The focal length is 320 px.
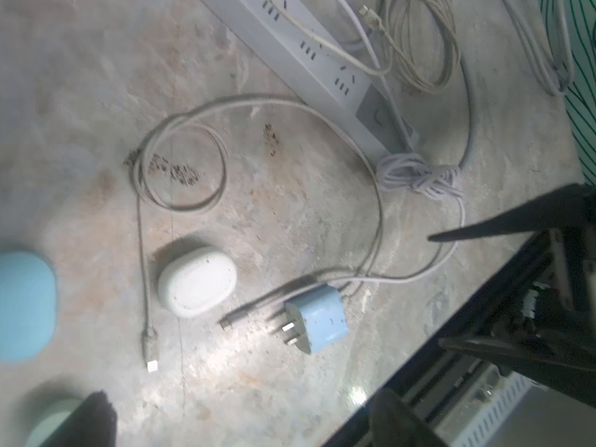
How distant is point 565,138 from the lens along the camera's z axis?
586 millimetres

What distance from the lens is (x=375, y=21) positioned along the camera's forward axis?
0.333m

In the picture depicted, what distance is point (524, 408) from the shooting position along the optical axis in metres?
0.483

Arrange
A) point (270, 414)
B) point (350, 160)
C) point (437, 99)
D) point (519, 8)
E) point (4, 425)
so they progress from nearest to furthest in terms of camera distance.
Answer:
1. point (4, 425)
2. point (270, 414)
3. point (350, 160)
4. point (437, 99)
5. point (519, 8)

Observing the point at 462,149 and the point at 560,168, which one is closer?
the point at 462,149

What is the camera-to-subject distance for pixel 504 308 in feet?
1.494

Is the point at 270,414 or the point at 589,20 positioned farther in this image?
the point at 589,20

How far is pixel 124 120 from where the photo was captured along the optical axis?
221 millimetres

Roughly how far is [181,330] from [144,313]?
32mm

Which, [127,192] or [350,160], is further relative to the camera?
[350,160]

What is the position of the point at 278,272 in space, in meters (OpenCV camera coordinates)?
(-0.020, 0.042, 0.292)

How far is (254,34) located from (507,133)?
39.0 cm

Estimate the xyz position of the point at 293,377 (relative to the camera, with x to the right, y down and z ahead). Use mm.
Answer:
(-7, 131, 297)

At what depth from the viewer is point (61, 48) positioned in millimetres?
199

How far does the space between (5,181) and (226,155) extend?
0.158 meters

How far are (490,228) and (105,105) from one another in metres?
0.277

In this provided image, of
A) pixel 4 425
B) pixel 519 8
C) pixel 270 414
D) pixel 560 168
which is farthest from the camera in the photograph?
pixel 560 168

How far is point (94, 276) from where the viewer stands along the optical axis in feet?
0.680

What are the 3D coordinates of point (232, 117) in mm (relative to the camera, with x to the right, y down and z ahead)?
(-58, -86, 270)

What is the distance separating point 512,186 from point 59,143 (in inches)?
21.28

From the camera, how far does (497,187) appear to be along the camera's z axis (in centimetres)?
47.6

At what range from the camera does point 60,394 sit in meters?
0.194

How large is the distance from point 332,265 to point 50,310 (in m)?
0.237
